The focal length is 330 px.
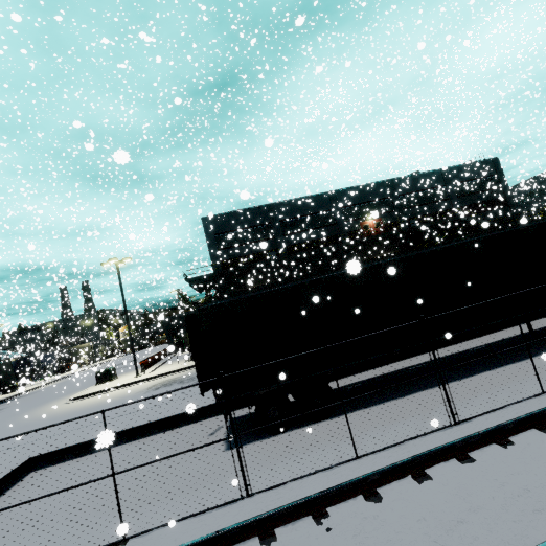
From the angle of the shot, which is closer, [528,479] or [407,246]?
[528,479]

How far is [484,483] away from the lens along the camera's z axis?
182 inches

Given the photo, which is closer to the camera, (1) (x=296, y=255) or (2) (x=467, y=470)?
(2) (x=467, y=470)

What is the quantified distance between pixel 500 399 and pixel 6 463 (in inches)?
596

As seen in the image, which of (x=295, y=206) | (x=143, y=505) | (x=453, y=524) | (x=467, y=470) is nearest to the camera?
(x=453, y=524)

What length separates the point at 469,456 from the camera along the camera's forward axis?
5239 mm

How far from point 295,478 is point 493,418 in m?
3.81

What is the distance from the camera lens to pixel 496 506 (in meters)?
4.20

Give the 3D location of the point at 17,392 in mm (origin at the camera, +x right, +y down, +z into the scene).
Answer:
(-33439, 15456, 44382)

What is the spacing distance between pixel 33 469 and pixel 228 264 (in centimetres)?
2839

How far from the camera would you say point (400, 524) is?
14.1 feet

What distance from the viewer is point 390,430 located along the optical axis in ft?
23.8

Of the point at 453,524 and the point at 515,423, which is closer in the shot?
the point at 453,524

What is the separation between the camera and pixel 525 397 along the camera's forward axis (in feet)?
23.4

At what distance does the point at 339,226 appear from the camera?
41.2 meters

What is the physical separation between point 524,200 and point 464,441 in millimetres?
84338

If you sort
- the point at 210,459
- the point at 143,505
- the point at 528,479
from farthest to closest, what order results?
the point at 210,459, the point at 143,505, the point at 528,479

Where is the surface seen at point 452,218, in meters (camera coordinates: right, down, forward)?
(21.46, -6.73, 39.94)

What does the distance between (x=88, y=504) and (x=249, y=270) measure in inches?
1241

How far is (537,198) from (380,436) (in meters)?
81.8

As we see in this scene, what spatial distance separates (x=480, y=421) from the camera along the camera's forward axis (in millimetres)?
6438

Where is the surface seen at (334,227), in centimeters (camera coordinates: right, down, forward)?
(756, -580, 4133)

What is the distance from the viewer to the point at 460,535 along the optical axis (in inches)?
154
